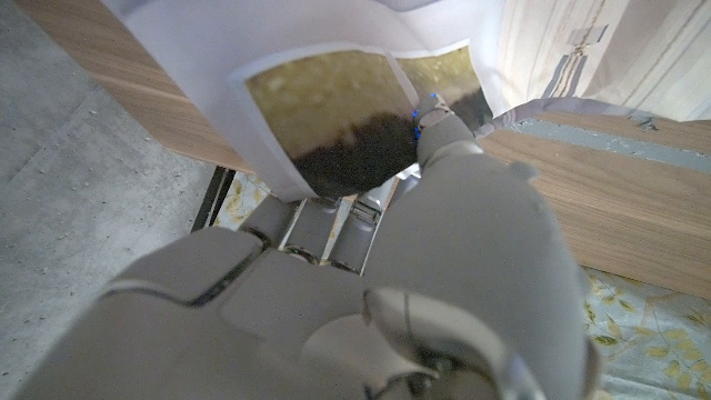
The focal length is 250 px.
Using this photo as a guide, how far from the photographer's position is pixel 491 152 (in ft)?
0.91

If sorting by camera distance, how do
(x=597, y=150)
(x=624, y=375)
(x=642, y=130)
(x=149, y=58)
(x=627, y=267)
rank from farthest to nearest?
(x=627, y=267) → (x=624, y=375) → (x=149, y=58) → (x=597, y=150) → (x=642, y=130)

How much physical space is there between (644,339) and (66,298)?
916mm

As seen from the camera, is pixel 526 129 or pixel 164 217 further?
pixel 164 217

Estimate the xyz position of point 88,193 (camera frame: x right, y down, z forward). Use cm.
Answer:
(-43.2, -2.2, 39.2)

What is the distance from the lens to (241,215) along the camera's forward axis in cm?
50.0

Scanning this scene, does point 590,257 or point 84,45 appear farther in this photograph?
point 590,257

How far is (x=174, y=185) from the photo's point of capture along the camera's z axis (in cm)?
54.7

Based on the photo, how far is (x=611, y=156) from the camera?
0.24 meters

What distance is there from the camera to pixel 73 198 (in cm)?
37.5

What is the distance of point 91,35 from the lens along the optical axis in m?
0.29

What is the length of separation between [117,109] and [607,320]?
0.86m

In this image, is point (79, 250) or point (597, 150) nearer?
point (597, 150)

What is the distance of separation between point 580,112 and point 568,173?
87 mm

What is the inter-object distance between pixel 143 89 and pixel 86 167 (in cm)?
15.4

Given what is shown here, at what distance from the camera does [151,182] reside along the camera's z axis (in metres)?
0.49

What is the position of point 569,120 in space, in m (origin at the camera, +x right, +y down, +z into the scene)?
(0.187, -0.073, 0.221)

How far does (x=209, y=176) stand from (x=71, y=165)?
0.678 feet

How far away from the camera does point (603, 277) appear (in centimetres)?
43.1

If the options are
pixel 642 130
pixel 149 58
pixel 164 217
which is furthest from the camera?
pixel 164 217

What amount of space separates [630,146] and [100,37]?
1.861 ft

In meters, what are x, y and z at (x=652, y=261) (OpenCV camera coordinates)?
(0.450, 0.075, 0.380)

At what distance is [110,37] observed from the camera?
11.11 inches
